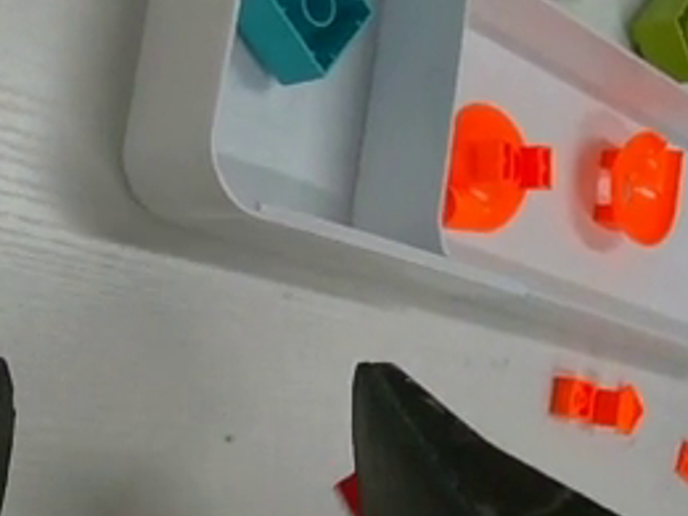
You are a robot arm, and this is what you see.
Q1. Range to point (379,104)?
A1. around 13.6 inches

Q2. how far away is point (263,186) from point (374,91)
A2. around 2.2 inches

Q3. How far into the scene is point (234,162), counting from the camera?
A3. around 12.2 inches

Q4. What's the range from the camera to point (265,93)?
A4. around 12.6 inches

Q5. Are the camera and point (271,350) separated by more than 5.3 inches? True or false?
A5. true

